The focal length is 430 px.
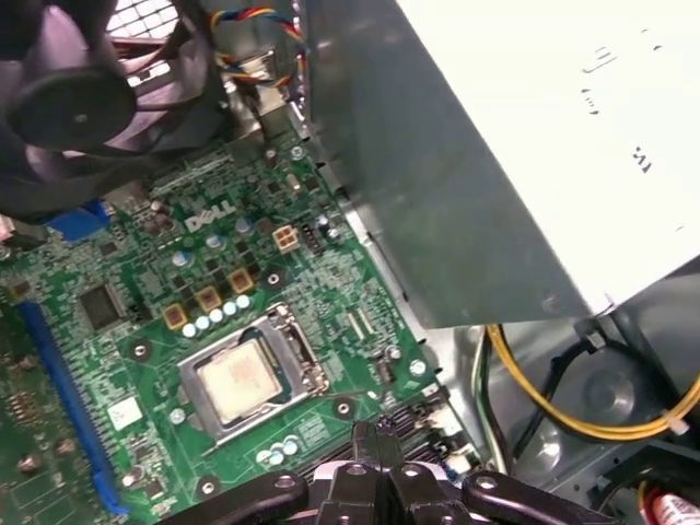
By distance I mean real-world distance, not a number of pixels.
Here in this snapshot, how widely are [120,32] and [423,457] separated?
0.221 metres

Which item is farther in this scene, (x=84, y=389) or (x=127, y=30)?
(x=84, y=389)

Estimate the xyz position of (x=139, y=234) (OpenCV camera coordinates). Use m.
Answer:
(-0.111, -0.017, 0.225)

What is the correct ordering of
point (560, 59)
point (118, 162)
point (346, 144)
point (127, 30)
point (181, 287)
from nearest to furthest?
point (560, 59) → point (127, 30) → point (118, 162) → point (346, 144) → point (181, 287)

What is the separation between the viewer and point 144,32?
158 mm

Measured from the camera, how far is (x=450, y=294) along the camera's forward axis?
6.66 inches

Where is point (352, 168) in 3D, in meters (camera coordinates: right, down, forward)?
(0.001, -0.048, 0.209)

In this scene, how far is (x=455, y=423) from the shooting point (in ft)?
0.674

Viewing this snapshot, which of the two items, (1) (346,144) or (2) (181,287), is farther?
(2) (181,287)

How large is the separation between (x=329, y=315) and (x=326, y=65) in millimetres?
119

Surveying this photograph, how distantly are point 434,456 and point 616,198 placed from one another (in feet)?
0.517

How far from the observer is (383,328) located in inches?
8.93

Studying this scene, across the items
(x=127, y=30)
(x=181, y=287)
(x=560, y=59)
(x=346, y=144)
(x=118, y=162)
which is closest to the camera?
(x=560, y=59)

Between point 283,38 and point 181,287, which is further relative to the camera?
point 181,287

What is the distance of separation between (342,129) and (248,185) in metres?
0.069

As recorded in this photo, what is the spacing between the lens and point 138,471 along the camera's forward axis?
206mm

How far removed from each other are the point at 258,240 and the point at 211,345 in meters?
0.059

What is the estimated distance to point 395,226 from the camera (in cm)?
19.3

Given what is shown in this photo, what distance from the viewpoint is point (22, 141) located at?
0.141 m

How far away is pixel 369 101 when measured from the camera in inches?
5.72

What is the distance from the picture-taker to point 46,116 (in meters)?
0.127

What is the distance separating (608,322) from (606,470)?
0.080 meters

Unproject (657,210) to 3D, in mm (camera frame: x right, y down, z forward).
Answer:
(67, -13, 93)
